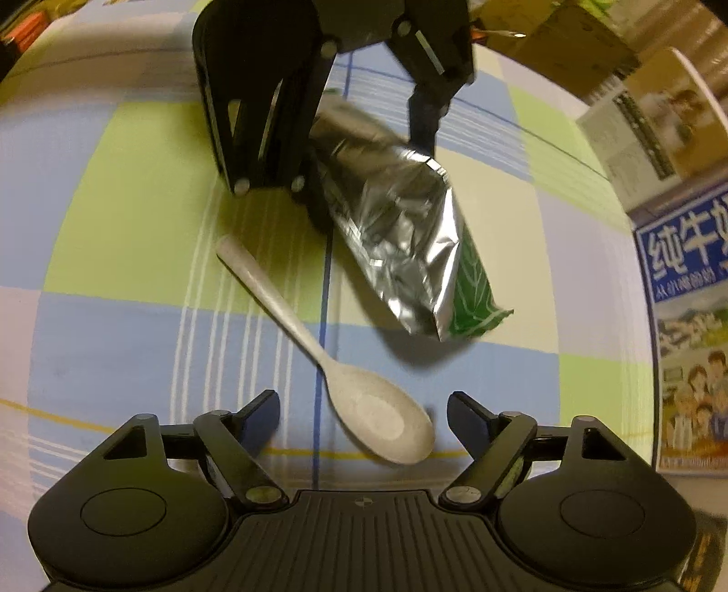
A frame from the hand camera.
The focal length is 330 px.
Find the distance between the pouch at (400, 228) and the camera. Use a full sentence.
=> The pouch at (400, 228) is at a depth of 13.6 cm.
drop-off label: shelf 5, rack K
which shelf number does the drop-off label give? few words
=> shelf 5
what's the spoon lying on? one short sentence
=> The spoon is lying on a checked tablecloth.
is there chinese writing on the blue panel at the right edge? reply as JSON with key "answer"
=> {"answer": "yes"}
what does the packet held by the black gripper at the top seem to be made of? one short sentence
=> It seems to be made of shiny metallic foil.
